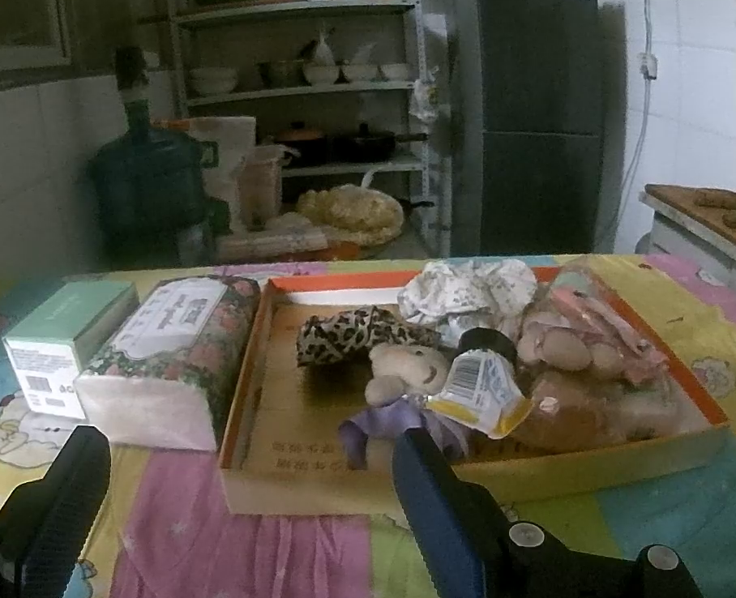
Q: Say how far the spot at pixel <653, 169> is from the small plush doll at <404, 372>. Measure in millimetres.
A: roughly 2043 mm
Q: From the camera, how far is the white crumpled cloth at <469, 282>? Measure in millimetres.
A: roughly 311 mm
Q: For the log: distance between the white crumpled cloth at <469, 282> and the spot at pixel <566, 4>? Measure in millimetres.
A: roughly 1908 mm
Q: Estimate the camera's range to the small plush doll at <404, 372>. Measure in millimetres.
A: roughly 292 mm
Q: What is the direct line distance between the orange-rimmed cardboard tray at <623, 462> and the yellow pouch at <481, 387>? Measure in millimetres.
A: roughly 94 mm
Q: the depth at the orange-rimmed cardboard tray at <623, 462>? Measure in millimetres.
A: roughly 238 mm
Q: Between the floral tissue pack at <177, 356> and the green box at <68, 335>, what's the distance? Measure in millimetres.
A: roughly 79 mm
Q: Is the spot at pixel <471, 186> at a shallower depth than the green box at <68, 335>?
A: no
